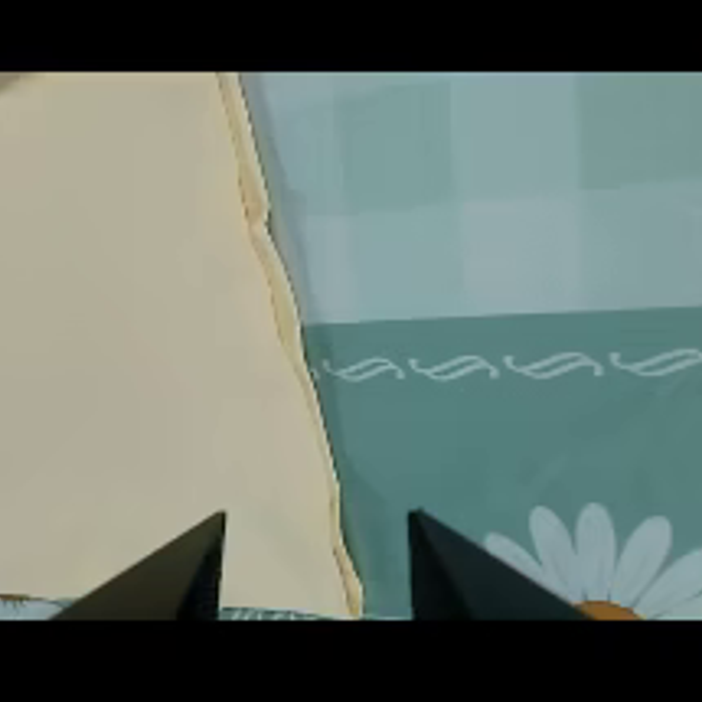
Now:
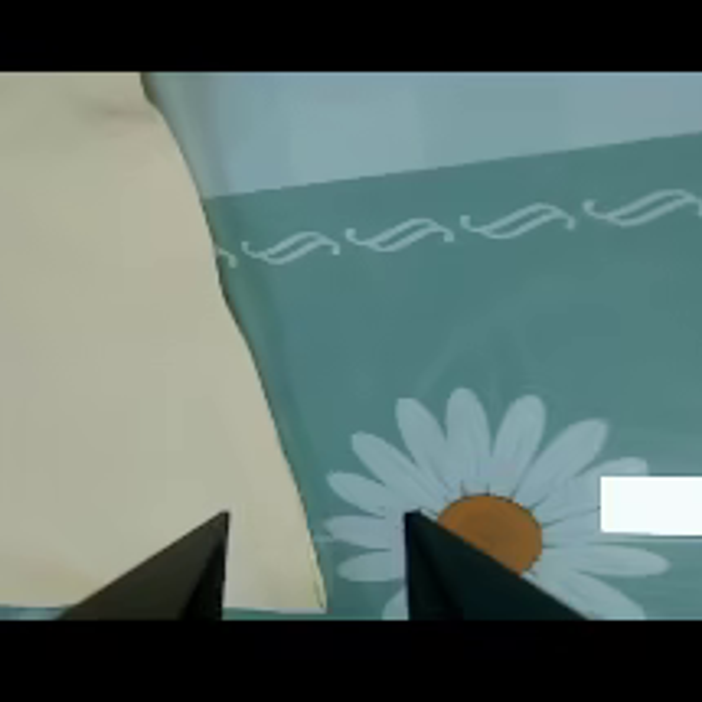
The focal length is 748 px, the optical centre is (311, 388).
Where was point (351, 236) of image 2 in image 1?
[509, 363]
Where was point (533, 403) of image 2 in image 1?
[661, 525]
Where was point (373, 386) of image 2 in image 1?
[511, 491]
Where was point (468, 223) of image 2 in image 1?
[618, 360]
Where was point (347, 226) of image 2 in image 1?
[506, 352]
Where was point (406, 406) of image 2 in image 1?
[540, 515]
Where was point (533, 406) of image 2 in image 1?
[661, 528]
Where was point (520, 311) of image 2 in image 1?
[657, 443]
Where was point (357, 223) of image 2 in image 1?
[515, 351]
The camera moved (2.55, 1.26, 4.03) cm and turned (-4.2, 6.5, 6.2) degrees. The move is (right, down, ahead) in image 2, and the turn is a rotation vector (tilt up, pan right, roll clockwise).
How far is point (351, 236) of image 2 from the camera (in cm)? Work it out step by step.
Match in image 1: (509, 363)
Lens distortion: small
Corrected for the turn = (509, 363) rotated by (4.2, -6.5, -6.2) degrees = (415, 293)
Shift in x = 415 - 351 = 64 px
Pixels from centre = 415 - 311 = 104 px
Depth = (focal length * move right - pixels from centre * move ahead) / shift = (748 * 2.55 - 104 * 4.03) / 64 = (1907.4 - 419.12) / 64 = 1488.28 / 64 = 23.3 cm
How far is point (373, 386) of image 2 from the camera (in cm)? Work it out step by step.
Match in image 1: (511, 491)
Lens distortion: small
Corrected for the turn = (511, 491) rotated by (4.2, -6.5, -6.2) degrees = (428, 417)
Shift in x = 428 - 373 = 55 px
Pixels from centre = 428 - 311 = 117 px
Depth = (focal length * move right - pixels from centre * move ahead) / shift = (748 * 2.55 - 117 * 4.03) / 55 = (1907.4 - 471.51) / 55 = 1435.89 / 55 = 26.1 cm
